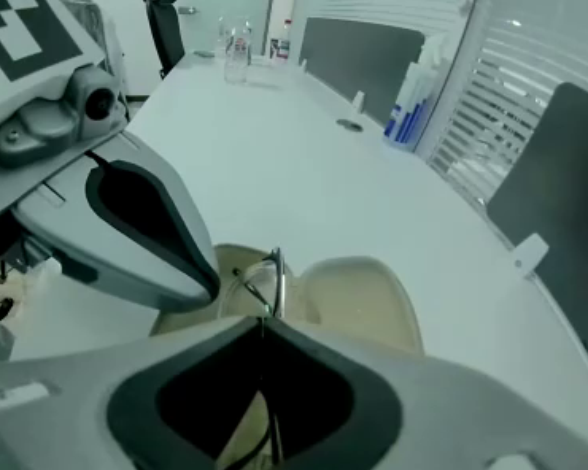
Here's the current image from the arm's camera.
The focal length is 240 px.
### How far does the spot at pixel x=291, y=205 lie from the point of view of this shot in centimetres? Digits only.
29.2

### Please compare the spot at pixel x=417, y=234 and the office chair at x=164, y=5 and say which is nearer to the camera.
spot at pixel x=417, y=234

### whether the spot at pixel x=418, y=192 is farther from the viewer than the spot at pixel x=302, y=126
(Y/N)
N.

### Between the spot at pixel x=172, y=343 and the spot at pixel x=364, y=137, which is nearer the lens?
spot at pixel x=172, y=343

